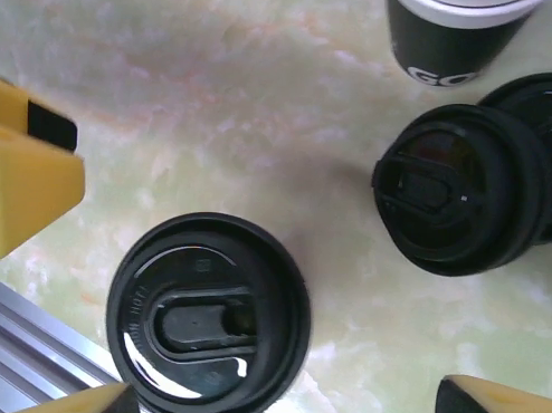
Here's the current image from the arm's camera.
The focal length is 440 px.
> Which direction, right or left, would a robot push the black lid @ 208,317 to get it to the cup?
Right.
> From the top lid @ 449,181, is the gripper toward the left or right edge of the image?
Left.
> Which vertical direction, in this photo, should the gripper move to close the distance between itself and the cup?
Up.
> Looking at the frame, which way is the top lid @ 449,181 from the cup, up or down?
Down.
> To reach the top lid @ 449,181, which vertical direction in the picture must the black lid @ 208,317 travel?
Up.
